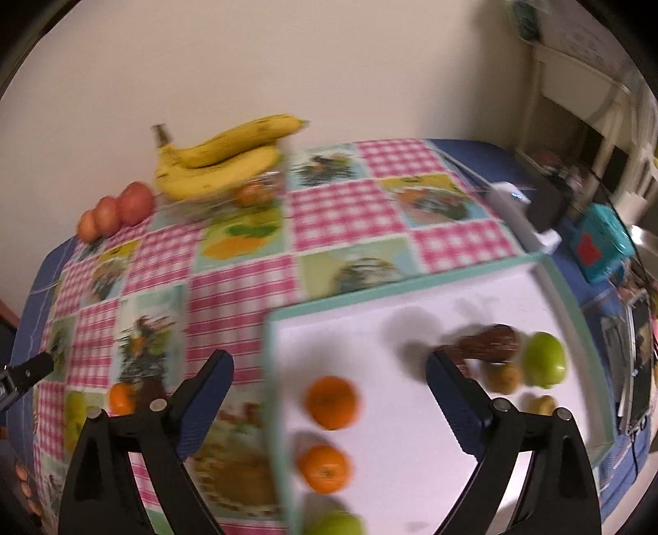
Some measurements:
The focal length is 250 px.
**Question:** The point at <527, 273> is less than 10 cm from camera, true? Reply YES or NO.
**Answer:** NO

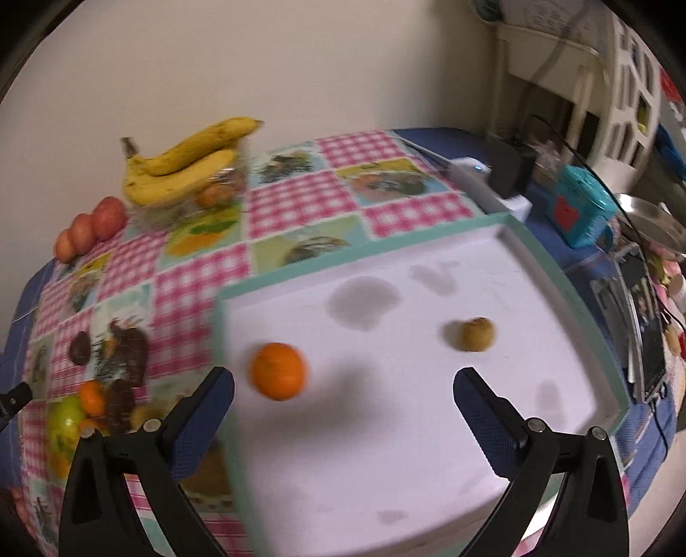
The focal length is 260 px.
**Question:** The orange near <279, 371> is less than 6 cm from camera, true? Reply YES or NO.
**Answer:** NO

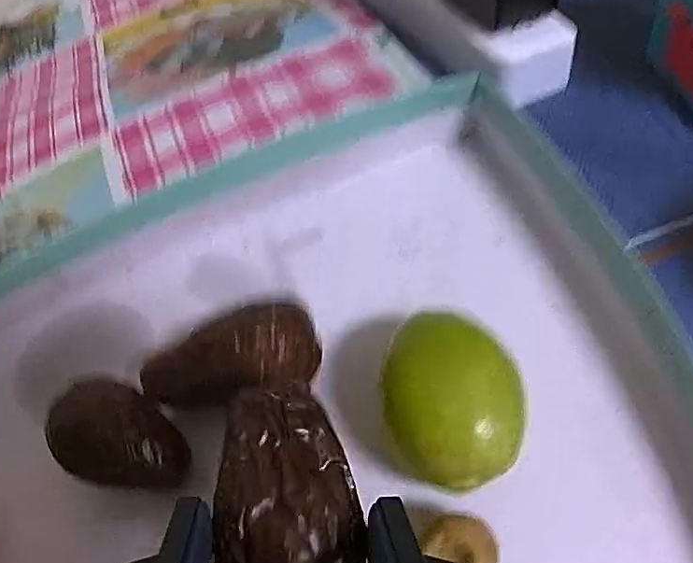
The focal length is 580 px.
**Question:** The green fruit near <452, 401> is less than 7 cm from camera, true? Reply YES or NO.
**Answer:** NO

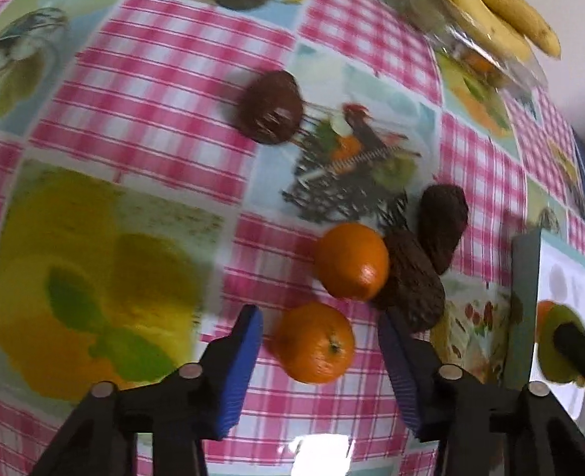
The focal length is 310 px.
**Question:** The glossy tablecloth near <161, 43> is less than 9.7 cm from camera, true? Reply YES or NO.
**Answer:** NO

